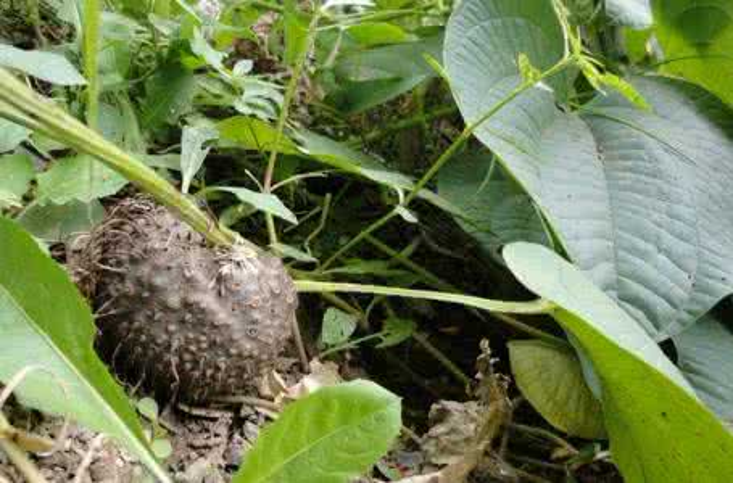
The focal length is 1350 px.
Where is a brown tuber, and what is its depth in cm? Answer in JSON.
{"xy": [182, 303], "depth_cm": 67.6}
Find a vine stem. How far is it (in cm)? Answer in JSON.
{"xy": [434, 297], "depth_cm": 71.6}
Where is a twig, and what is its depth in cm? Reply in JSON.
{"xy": [543, 435], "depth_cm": 81.0}
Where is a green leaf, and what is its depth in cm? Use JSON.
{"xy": [363, 166], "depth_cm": 84.7}
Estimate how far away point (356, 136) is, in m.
0.926
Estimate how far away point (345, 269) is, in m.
0.801
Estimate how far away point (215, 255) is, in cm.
69.6
